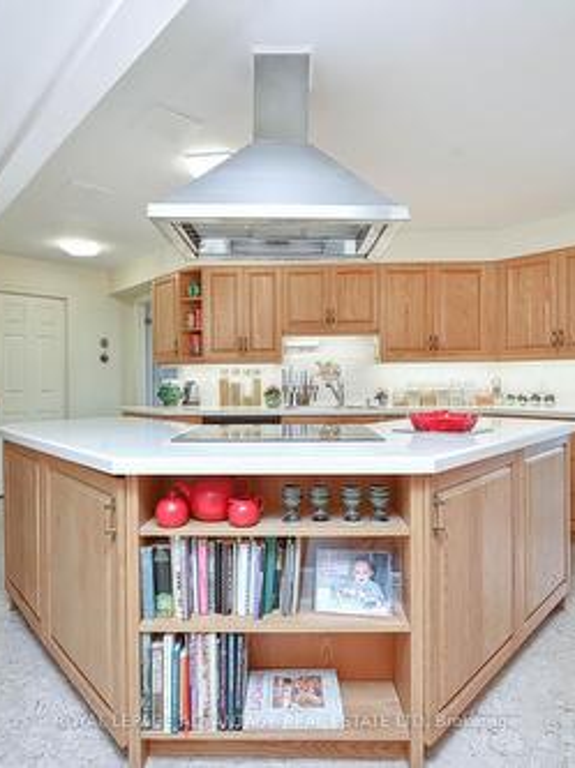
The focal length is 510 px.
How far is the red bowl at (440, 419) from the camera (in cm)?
217.9
